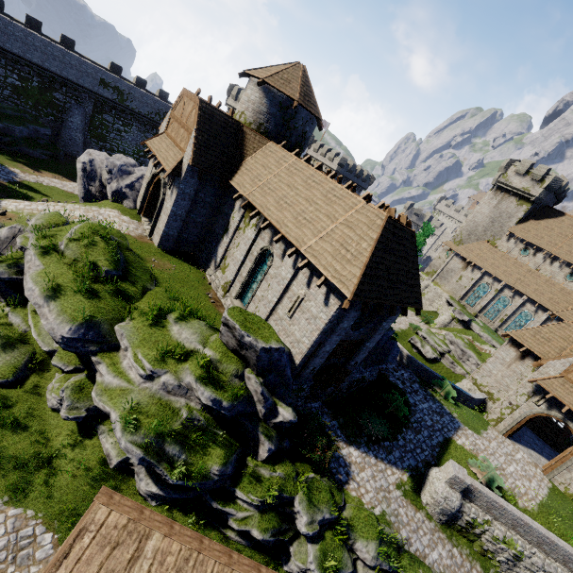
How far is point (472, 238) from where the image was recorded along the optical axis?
4710 cm

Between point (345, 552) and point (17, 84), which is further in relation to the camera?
point (17, 84)

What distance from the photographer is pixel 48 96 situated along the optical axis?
1329 inches

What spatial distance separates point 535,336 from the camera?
24.4 m

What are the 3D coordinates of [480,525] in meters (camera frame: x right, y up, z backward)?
(10.45, -12.84, -16.07)

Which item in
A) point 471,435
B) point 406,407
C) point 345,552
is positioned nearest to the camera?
point 345,552

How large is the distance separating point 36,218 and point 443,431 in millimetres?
27235

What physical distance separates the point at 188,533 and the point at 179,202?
54.8 ft

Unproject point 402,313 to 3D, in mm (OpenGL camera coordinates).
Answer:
(6083, -1444, -15827)

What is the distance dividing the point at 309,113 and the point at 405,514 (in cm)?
2392

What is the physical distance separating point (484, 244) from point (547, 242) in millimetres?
7009

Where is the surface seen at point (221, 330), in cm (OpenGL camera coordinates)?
(-268, -183, -1237)

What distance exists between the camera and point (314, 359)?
14.2 meters

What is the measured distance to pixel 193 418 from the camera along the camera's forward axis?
11429 mm

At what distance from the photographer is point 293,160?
17.7m

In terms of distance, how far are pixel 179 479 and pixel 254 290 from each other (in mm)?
9247

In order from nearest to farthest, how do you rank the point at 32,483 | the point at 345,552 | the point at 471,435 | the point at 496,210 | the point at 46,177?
the point at 32,483
the point at 345,552
the point at 471,435
the point at 46,177
the point at 496,210

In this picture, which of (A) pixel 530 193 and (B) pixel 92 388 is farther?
(A) pixel 530 193

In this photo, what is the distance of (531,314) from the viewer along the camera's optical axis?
127 ft

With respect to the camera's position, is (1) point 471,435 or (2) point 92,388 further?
(1) point 471,435

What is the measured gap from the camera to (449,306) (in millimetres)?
43911

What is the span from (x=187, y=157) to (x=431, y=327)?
122 feet

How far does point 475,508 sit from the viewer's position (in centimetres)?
1622
